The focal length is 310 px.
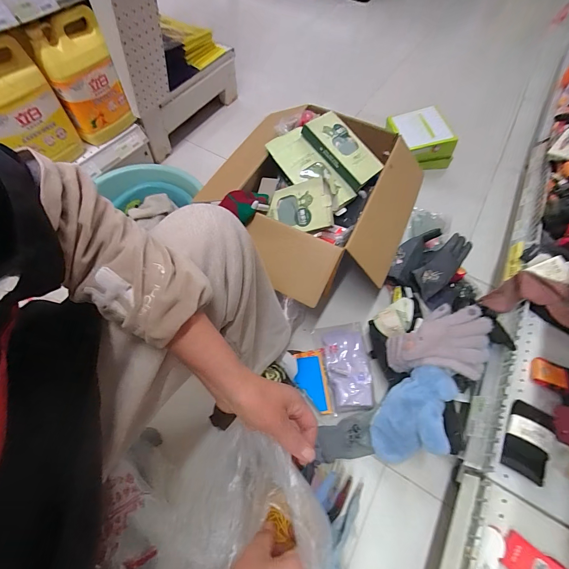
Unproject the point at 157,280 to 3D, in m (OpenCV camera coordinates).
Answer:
(-0.126, -0.004, 0.306)

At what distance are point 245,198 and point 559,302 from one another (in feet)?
2.45

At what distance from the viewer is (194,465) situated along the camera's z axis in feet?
2.13

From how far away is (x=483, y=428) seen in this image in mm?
605

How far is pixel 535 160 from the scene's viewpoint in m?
1.08

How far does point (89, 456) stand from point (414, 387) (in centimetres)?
54.6

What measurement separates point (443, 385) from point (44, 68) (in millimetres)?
1077

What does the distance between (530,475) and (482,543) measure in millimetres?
143

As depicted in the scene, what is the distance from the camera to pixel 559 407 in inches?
23.08

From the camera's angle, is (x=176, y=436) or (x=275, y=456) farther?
(x=176, y=436)

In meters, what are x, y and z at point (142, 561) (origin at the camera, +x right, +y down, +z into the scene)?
(-0.185, 0.360, 0.400)

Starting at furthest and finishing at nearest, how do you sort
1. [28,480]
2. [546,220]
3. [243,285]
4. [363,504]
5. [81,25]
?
1. [546,220]
2. [81,25]
3. [363,504]
4. [243,285]
5. [28,480]

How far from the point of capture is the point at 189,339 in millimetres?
311

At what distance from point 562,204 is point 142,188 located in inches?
44.00

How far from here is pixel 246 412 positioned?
0.32 m

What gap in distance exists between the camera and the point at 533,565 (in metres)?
0.48

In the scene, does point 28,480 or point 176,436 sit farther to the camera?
point 176,436

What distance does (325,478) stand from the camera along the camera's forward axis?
0.61 m

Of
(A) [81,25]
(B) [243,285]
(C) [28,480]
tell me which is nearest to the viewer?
(C) [28,480]

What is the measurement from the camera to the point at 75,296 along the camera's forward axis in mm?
302

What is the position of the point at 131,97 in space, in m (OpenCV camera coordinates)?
(-0.420, -0.511, 0.844)

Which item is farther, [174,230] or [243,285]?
[243,285]

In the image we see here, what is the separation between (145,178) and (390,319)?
77.0 centimetres
